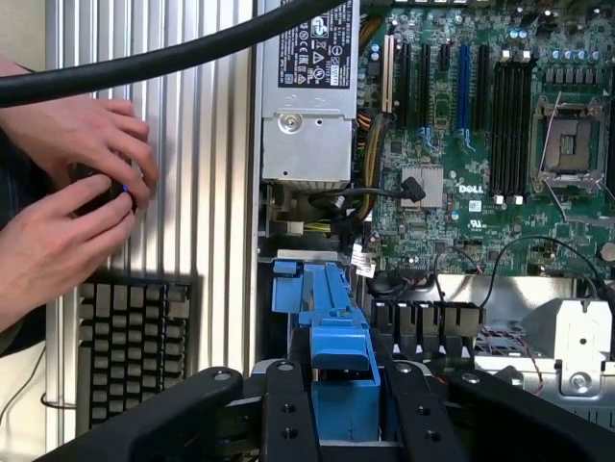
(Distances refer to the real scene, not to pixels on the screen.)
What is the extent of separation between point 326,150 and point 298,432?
21.6 cm

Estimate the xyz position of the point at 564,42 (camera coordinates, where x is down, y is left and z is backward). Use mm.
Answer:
(-206, -275, -400)

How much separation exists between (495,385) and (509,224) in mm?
361

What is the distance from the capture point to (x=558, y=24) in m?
0.398

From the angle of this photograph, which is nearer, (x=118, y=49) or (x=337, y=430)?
(x=337, y=430)

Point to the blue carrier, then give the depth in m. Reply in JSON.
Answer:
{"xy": [344, 371], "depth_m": 0.113}

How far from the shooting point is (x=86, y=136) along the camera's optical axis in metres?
0.369

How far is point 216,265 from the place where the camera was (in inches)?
17.37

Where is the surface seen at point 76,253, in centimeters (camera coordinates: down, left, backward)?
(1.7, 20.7, -33.7)

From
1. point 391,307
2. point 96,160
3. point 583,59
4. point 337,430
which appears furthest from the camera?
point 583,59

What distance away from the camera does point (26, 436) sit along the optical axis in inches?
22.83

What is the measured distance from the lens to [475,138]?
0.409 metres

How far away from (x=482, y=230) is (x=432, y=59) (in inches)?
7.62

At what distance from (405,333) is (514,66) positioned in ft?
0.996

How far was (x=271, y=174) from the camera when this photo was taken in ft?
0.883

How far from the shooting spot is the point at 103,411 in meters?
0.421

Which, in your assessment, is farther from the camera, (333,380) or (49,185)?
(49,185)

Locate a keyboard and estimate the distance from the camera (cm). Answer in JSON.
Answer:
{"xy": [130, 338], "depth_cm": 41.3}

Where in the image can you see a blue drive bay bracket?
[305, 285]

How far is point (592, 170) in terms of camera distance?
0.404 m
